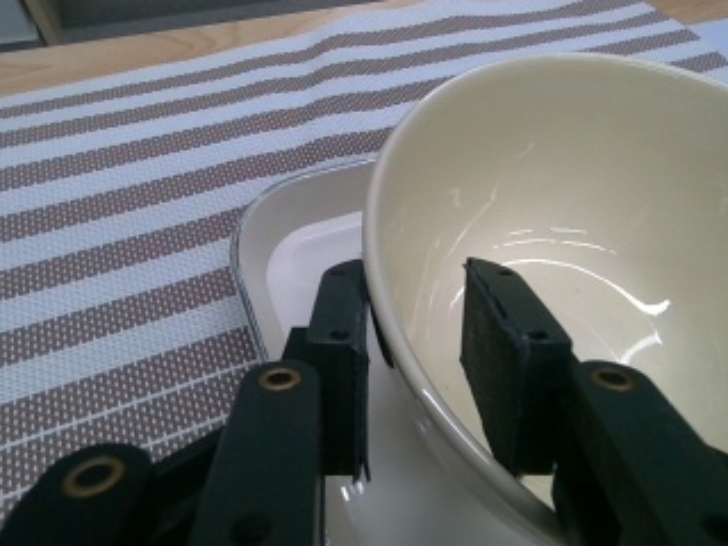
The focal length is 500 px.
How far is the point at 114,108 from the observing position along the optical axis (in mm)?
202

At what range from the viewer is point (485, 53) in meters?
0.24

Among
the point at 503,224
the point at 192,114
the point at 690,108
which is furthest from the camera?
the point at 192,114

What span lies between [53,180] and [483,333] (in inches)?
6.60

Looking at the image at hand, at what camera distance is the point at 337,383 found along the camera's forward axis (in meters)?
0.07

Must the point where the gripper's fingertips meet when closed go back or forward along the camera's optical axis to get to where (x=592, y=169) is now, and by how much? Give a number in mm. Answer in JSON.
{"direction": "forward", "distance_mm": 20}

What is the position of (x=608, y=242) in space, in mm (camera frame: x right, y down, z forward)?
(72, -9, 145)

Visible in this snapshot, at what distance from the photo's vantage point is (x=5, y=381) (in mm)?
137

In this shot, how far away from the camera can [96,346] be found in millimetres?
144

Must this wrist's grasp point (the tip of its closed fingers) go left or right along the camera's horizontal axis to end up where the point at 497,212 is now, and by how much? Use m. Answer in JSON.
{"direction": "right", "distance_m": 0.026}

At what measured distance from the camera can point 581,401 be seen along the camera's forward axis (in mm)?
62

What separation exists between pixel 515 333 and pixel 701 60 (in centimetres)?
26.8

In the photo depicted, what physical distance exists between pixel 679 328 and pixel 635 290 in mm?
16

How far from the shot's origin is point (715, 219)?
126 mm

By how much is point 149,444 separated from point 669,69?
0.517ft

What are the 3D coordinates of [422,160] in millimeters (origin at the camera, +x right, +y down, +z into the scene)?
(12, -23, 103)

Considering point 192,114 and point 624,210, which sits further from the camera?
point 192,114

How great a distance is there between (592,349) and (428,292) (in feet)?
0.17

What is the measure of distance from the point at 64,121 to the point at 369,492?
0.596 ft

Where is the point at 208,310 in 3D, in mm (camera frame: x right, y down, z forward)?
(-48, 12, 153)

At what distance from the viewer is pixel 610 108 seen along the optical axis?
4.73 inches

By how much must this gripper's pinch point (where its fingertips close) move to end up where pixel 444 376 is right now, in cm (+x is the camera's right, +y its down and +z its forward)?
(1.0, 1.8, 0.9)

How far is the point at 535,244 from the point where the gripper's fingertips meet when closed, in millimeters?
54

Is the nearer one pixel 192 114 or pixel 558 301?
pixel 558 301

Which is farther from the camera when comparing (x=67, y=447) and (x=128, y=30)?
(x=128, y=30)

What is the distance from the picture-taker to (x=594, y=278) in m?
0.15

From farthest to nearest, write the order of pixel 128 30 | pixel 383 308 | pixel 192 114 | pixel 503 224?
pixel 128 30
pixel 192 114
pixel 503 224
pixel 383 308
